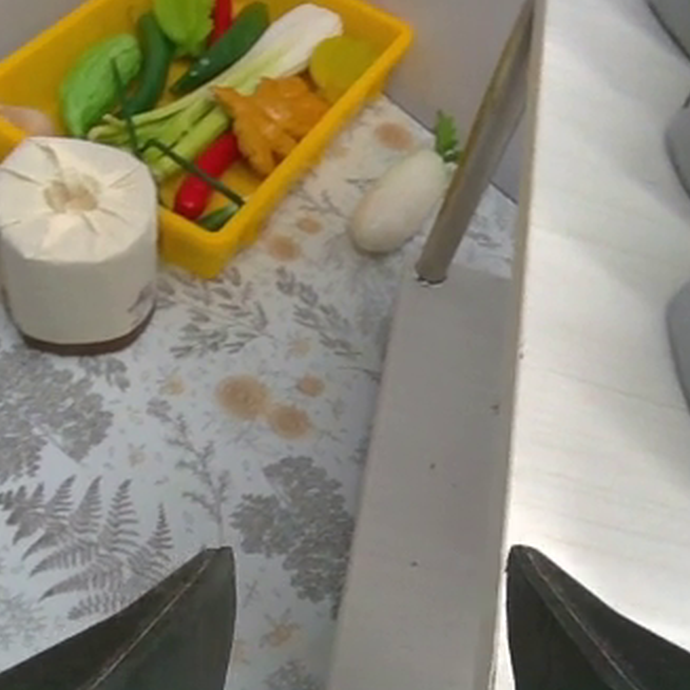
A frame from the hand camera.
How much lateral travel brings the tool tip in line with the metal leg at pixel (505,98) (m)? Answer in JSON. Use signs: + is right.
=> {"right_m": 0.078}
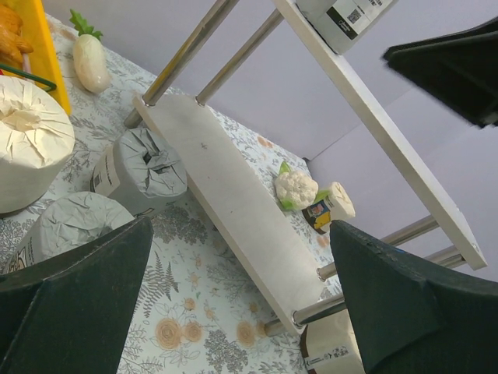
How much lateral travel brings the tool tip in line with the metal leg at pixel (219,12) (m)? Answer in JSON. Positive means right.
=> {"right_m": -0.036}
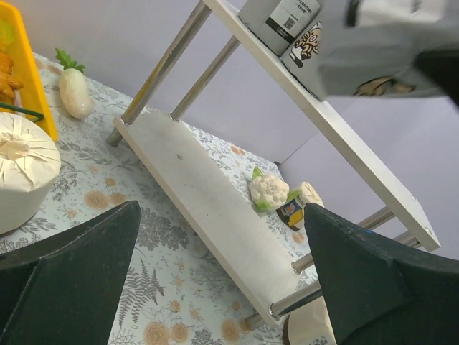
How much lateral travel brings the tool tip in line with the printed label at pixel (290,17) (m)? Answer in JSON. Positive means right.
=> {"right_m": 0.102}
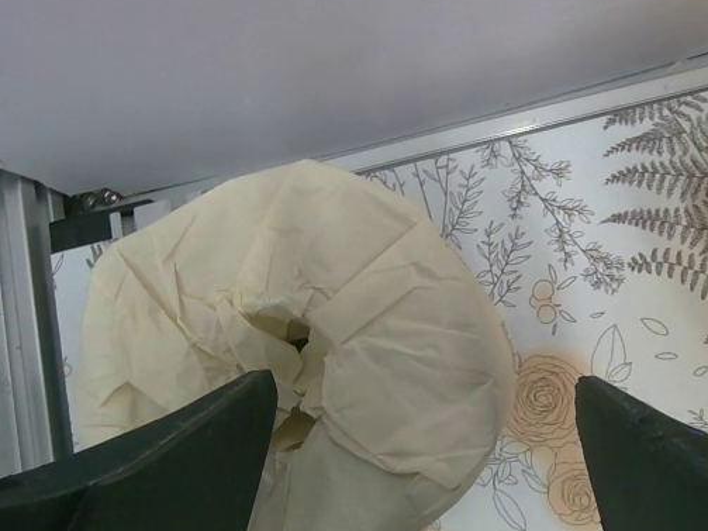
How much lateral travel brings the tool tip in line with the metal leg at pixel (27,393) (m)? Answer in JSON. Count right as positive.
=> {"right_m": -0.202}
